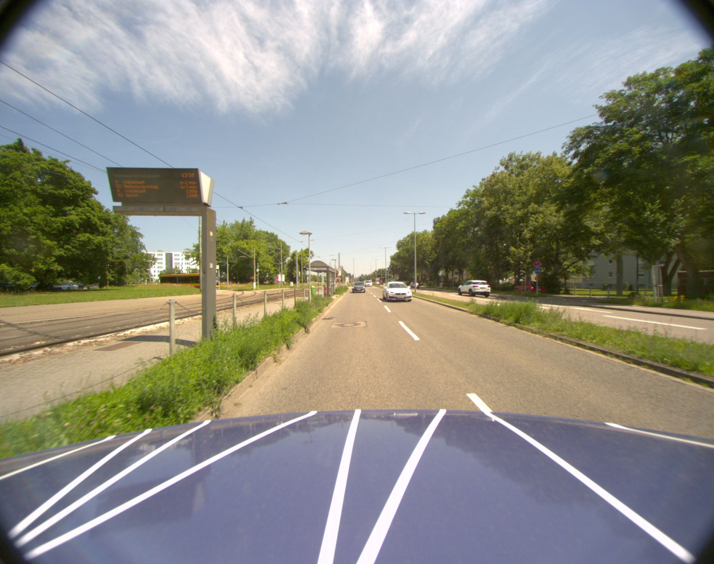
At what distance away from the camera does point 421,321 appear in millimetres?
9757

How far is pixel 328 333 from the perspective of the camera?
8090 millimetres

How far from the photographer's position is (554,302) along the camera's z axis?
18.4 m

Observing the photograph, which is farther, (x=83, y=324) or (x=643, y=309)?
(x=643, y=309)

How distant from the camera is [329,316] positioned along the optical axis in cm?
1197

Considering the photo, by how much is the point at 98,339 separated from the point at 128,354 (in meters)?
3.26

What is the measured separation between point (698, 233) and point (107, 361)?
30.2 m

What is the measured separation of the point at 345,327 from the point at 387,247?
150 feet

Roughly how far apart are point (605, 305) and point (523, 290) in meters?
10.9

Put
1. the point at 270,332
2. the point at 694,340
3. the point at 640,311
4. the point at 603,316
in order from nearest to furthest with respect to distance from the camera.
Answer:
the point at 270,332, the point at 694,340, the point at 603,316, the point at 640,311

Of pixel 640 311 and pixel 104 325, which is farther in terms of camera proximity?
pixel 640 311

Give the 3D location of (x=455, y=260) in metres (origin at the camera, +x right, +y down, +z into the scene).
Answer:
(17.50, -4.35, 45.33)

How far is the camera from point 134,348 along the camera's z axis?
17.1 feet

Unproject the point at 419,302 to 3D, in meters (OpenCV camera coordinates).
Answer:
(4.30, 1.26, 17.74)

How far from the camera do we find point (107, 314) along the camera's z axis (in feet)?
37.1

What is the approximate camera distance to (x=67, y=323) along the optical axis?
30.1 ft

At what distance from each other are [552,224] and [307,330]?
94.3 feet

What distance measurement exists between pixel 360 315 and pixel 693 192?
70.7ft

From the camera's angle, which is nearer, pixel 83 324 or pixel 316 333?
pixel 316 333

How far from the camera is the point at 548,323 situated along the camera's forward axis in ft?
23.1

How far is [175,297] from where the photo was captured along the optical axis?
72.5 feet

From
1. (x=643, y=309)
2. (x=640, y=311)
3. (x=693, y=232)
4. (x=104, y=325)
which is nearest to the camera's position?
(x=104, y=325)

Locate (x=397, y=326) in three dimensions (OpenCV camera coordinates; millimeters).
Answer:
(1408, 1471, 8915)
